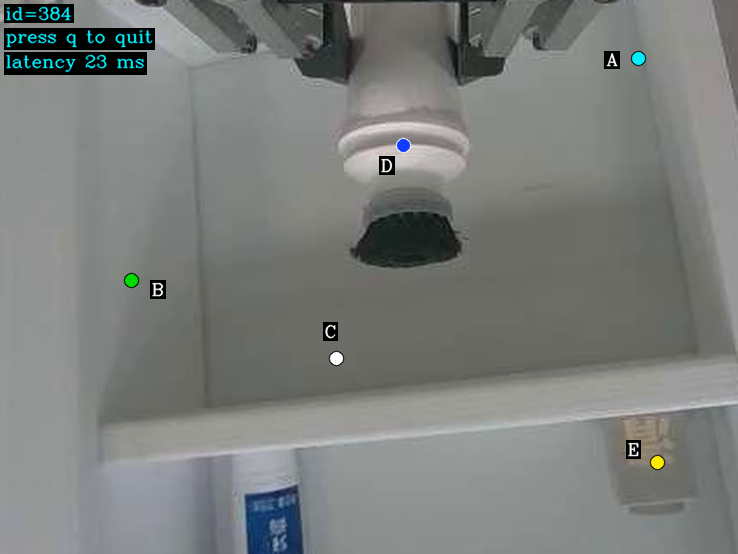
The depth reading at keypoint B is 34.0cm.
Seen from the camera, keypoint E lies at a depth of 28.2cm.
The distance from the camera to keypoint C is 37.8cm.
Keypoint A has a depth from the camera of 33.9cm.
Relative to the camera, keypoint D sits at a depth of 17.9cm.
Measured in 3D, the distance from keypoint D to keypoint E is 18.9cm.
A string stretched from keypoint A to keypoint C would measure 22.8cm.
